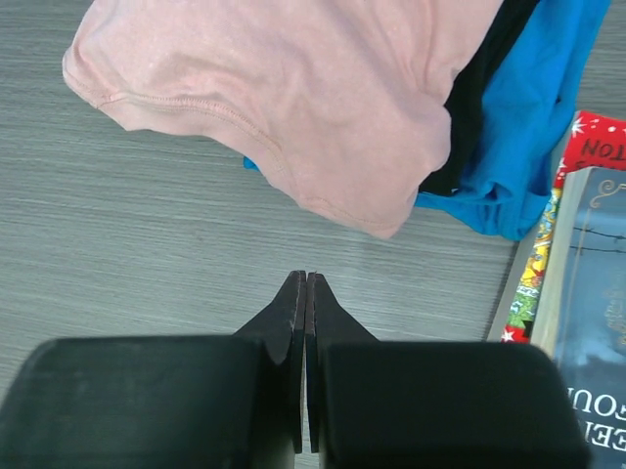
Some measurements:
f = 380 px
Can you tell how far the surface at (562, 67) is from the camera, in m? 0.240 m
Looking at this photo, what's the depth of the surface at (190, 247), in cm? 30.8 cm
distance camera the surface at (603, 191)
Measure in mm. 220 mm
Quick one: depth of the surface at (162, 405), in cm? 3.1 cm
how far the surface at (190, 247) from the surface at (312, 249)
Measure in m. 0.099 m
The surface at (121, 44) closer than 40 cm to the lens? yes
